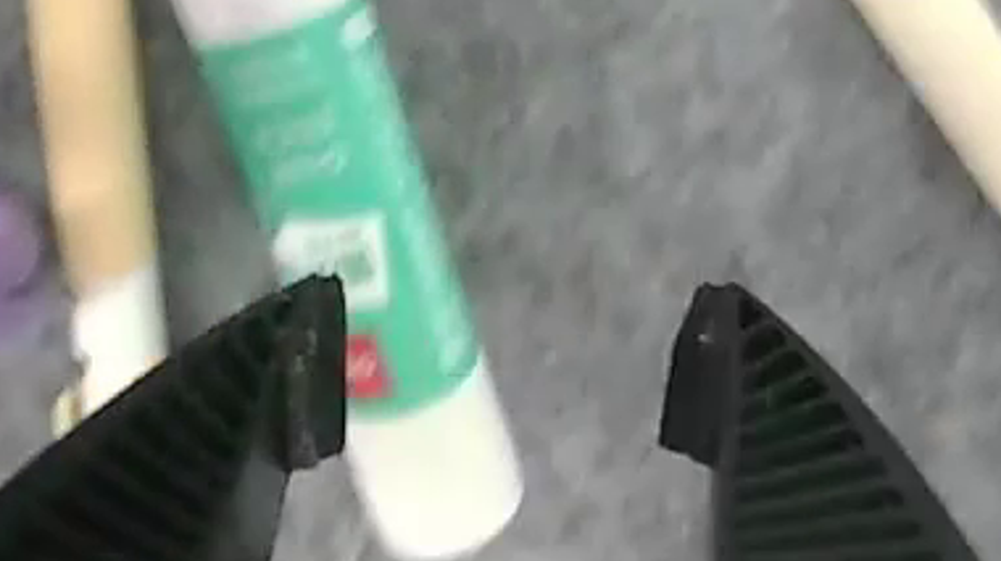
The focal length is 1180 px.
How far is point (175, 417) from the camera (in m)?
0.105
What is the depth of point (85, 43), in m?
0.139
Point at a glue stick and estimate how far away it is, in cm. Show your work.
Pixel: (325, 188)
Edges: (273, 248), (431, 196)
Apparent size = √((431 − 273)² + (248 − 196)²) = 166 px
Physical size ≈ 2.0 cm
Distance = focal length × physical size / apparent size = 1180 × 2.0 / 166 = 14.2 cm
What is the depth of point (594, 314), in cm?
16.2
